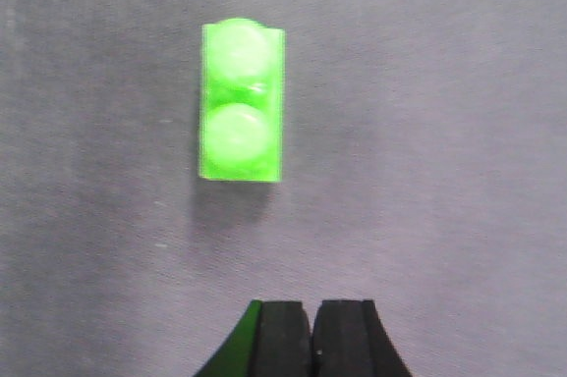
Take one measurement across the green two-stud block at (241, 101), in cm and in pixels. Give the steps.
Physical size ≈ 6.4 cm
Opposite edges: (239, 180), (244, 18)
Size in pixels = √((244 − 239)² + (180 − 18)²) = 162 px
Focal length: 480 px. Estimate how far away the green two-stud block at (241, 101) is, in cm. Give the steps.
Distance = focal length × physical size / size in pixels = 480 × 6.4 / 162 = 19.0 cm
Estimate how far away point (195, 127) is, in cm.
22.1
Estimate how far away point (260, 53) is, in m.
0.184
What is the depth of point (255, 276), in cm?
22.4
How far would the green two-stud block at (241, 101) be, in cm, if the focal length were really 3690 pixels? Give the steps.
Distance = focal length × physical size / size in pixels = 3690 × 6.4 / 162 = 145.8 cm
